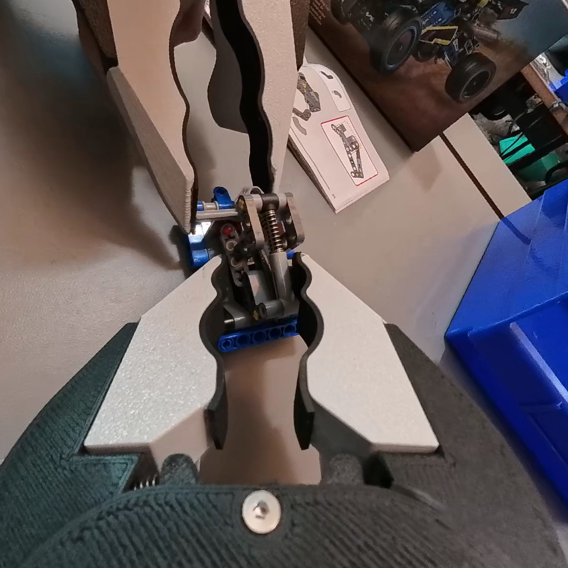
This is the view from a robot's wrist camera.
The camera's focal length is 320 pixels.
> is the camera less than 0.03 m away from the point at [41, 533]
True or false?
False.
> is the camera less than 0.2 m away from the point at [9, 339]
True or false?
True.
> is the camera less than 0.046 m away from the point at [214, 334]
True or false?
False.
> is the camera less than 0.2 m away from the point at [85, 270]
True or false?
True.
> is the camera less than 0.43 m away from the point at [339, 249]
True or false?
True.
